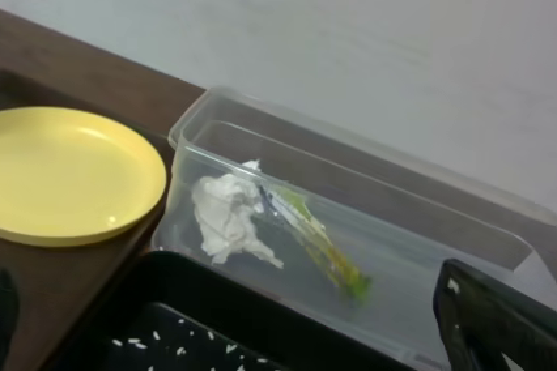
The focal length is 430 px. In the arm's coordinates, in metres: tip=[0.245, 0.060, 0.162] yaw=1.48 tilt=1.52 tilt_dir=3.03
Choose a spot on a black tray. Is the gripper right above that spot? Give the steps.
Black tray: pixel (173, 298)
Where the gripper would land: below the image
Offset right in the image ≈ 0.006 m
Offset up in the image ≈ 0.139 m
Image right, in the arm's axes = (cos(yaw), sin(yaw)) = (cos(1.48), sin(1.48)) = (0.091, 0.996)
Image up, in the arm's axes = (-sin(yaw), cos(yaw)) = (-0.996, 0.091)
Move = offset right * image right + offset up * image up = 0.006 * (0.091, 0.996) + 0.139 * (-0.996, 0.091) = (-0.138, 0.019) m
Goal = tip + move = (0.245, 0.060) + (-0.138, 0.019) = (0.107, 0.079) m
Distance to move = sqrt((-0.138)^2 + 0.019^2) = 0.139 m
Lined up (within 0.02 m)? 0.139 >= 0.02, so no
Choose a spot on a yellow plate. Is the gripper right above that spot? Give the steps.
Yellow plate: pixel (51, 174)
Where the gripper would land: below the image
Offset right in the image ≈ -0.113 m
Offset up in the image ≈ 0.249 m
Image right, in the arm's axes = (cos(yaw), sin(yaw)) = (cos(1.48), sin(1.48)) = (0.091, 0.996)
Image up, in the arm's axes = (-sin(yaw), cos(yaw)) = (-0.996, 0.091)
Move = offset right * image right + offset up * image up = -0.113 * (0.091, 0.996) + 0.249 * (-0.996, 0.091) = (-0.258, -0.090) m
Goal = tip + move = (0.245, 0.060) + (-0.258, -0.090) = (-0.013, -0.030) m
Distance to move = sqrt((-0.258)^2 + (-0.090)^2) = 0.273 m
Lined up (within 0.02 m)? 0.273 >= 0.02, so no
